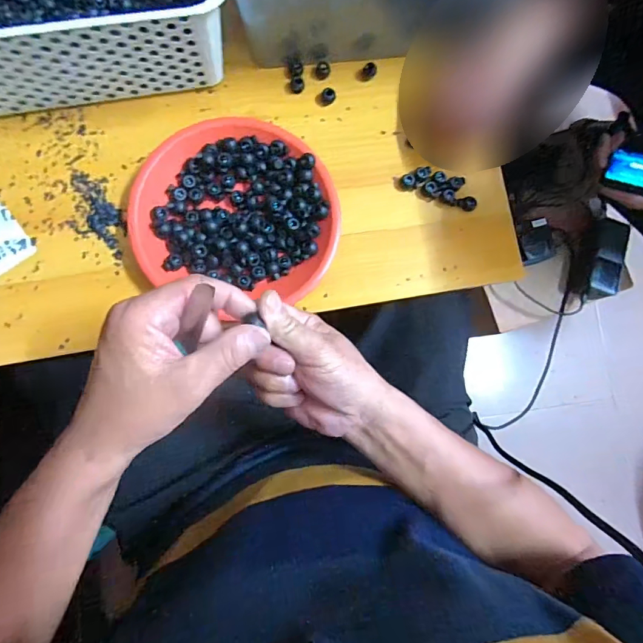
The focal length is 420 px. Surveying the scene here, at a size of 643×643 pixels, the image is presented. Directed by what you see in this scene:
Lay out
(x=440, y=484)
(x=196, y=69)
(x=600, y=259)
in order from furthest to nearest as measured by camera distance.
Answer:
(x=600, y=259) → (x=196, y=69) → (x=440, y=484)

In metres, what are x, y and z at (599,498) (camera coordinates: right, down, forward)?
(0.665, 0.423, 1.001)

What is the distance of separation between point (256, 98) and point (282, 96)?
28 millimetres

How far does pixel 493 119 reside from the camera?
44.7 centimetres

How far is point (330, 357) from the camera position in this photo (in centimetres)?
29.4

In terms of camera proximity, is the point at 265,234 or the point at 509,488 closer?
the point at 509,488

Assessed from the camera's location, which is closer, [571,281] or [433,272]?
[433,272]

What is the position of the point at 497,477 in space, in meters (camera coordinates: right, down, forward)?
(0.140, 0.124, 0.335)

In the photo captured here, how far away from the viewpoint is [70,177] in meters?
0.419

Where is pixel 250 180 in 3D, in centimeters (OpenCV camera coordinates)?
(-7.1, -14.1, 42.4)

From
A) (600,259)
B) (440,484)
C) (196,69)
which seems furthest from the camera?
(600,259)

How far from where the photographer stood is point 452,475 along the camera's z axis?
0.327 m

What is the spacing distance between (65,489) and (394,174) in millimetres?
396

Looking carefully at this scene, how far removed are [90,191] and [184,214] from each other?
0.097 meters

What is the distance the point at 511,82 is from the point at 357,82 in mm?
158

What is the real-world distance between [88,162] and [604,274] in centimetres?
76.0

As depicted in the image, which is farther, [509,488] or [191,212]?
[191,212]

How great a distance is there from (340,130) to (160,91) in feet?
0.613

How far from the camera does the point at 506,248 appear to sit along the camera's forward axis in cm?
45.2

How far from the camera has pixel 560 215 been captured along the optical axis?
28.24 inches

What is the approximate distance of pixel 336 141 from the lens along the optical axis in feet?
1.473

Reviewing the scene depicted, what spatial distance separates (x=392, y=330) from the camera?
464mm

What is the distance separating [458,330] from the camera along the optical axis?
0.482 metres
